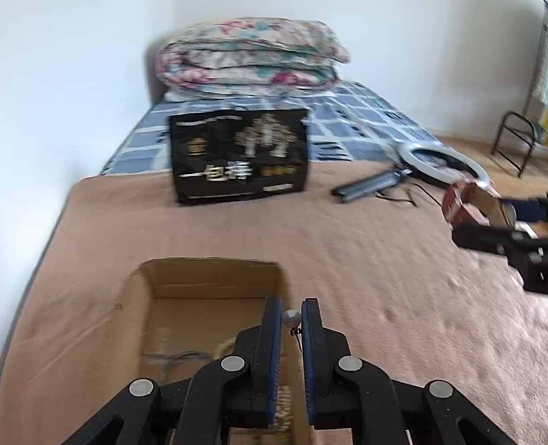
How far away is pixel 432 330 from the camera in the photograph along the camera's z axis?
0.309m

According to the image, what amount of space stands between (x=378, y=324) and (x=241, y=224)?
0.824ft

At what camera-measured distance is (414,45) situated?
139.2 centimetres

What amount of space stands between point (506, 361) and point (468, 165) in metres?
0.570

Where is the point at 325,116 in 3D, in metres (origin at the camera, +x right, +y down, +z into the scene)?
(0.171, -0.358, 0.937)

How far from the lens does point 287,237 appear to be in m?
0.436

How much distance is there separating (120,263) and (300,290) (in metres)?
0.254

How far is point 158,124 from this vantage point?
2.827 ft

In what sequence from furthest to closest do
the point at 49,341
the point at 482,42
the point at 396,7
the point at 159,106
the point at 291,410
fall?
the point at 482,42 > the point at 396,7 > the point at 159,106 > the point at 49,341 > the point at 291,410

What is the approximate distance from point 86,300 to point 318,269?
1.040 ft

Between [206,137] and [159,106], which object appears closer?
[206,137]

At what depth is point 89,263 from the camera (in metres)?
0.373

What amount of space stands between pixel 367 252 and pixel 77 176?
58.3 cm

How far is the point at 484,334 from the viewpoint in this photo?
0.294 meters

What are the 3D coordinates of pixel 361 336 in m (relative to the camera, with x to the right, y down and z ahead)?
(0.099, 0.129, 0.307)

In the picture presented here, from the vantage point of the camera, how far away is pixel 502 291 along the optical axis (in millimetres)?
347

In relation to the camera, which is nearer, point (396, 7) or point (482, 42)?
point (396, 7)

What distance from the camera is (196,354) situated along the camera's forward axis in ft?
0.917

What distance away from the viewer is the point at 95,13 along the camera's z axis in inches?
18.92

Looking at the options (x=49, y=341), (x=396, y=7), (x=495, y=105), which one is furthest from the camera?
(x=495, y=105)

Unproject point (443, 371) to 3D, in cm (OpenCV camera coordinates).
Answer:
(19.1, 16.9, 26.3)

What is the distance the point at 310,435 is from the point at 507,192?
1680 mm
